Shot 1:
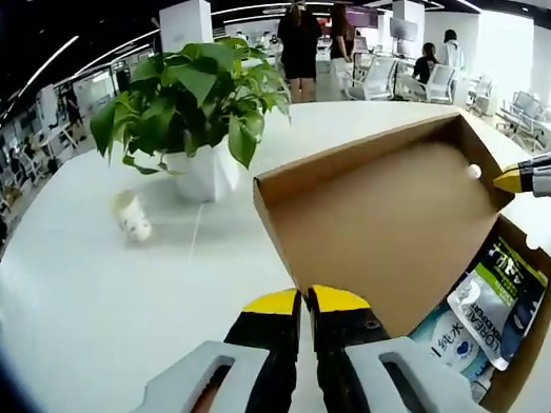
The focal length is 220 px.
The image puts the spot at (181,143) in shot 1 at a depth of 0.311 metres.
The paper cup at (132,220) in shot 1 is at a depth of 0.339 metres.
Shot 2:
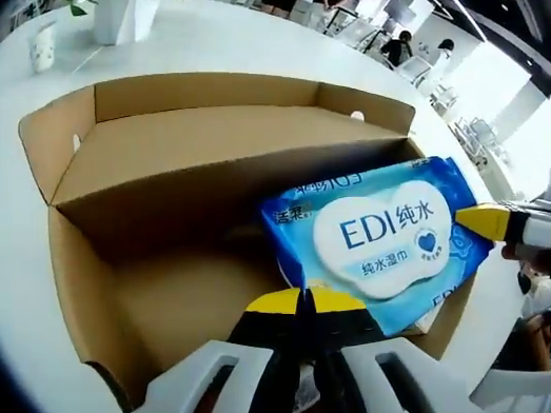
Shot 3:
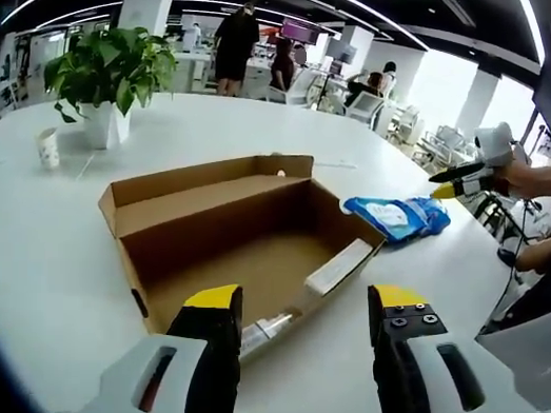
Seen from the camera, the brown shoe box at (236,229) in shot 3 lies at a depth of 0.303 metres.
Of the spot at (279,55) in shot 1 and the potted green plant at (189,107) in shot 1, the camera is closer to the potted green plant at (189,107) in shot 1.
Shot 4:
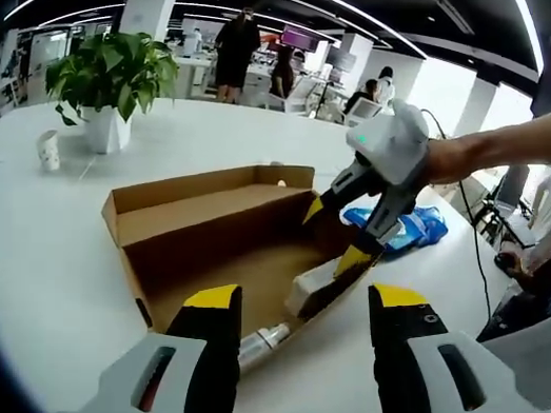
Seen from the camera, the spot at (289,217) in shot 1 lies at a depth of 0.172 metres.
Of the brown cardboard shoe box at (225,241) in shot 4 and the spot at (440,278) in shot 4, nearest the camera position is the brown cardboard shoe box at (225,241) in shot 4.
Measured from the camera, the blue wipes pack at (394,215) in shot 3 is 0.414 metres away.
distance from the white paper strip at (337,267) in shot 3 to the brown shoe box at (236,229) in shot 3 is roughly 0.143 metres
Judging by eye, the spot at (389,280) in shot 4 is 0.344 metres from the camera.
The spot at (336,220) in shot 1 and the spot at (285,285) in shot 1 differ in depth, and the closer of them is the spot at (336,220) in shot 1.
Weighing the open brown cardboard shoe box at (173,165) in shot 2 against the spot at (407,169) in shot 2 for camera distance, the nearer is the open brown cardboard shoe box at (173,165) in shot 2.
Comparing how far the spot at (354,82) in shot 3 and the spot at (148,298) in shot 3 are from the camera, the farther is the spot at (354,82) in shot 3.
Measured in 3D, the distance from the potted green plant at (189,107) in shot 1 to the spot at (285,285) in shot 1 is 0.281 metres.
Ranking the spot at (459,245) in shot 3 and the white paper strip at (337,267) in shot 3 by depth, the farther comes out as the spot at (459,245) in shot 3.
